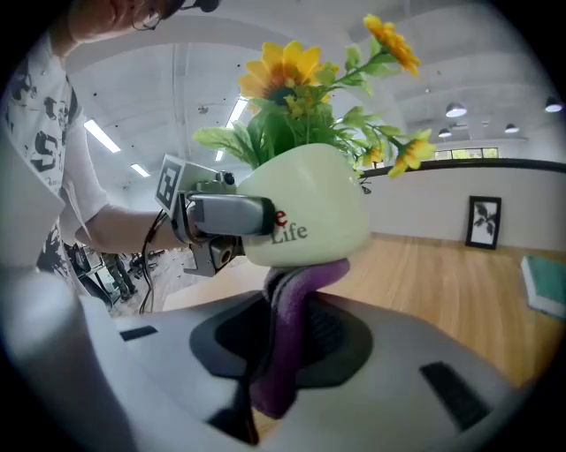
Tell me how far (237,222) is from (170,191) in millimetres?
100

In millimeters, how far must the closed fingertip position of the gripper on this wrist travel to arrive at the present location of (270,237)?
48

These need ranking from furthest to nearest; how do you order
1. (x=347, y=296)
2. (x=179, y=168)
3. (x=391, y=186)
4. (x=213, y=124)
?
1. (x=213, y=124)
2. (x=391, y=186)
3. (x=347, y=296)
4. (x=179, y=168)

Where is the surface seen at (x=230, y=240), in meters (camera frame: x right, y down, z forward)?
(-0.062, 0.021, 0.151)

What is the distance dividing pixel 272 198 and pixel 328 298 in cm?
8.2

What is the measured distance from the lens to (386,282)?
24.8 centimetres

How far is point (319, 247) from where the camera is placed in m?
0.077

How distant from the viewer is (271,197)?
0.083 m

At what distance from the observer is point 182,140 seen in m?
3.117

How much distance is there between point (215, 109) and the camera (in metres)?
2.571

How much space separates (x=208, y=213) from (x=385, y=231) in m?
0.609

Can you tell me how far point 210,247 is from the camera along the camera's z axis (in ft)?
0.453

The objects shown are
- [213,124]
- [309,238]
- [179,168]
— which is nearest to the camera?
[309,238]

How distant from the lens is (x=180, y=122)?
2.336 meters

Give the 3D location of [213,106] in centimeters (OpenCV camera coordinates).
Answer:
(-170.7, -288.4, 242.5)

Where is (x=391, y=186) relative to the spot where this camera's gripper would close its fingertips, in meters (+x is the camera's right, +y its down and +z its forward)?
(0.407, -0.187, 0.295)

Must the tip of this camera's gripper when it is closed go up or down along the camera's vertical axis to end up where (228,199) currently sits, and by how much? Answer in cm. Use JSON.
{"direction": "up", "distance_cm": 6.8}

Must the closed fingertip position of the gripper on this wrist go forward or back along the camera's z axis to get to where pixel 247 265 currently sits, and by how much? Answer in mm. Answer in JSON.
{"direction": "forward", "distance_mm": 399}

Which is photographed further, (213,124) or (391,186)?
(213,124)

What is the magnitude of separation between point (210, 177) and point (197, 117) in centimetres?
423.2

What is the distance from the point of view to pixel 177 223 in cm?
11.7

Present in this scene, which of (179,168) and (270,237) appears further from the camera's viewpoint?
(179,168)

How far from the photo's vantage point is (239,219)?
84mm

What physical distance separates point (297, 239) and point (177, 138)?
193.03 inches

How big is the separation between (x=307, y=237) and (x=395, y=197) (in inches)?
20.73

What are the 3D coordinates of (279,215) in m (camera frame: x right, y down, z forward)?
(-0.002, -0.004, 0.083)

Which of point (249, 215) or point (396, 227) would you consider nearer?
point (249, 215)
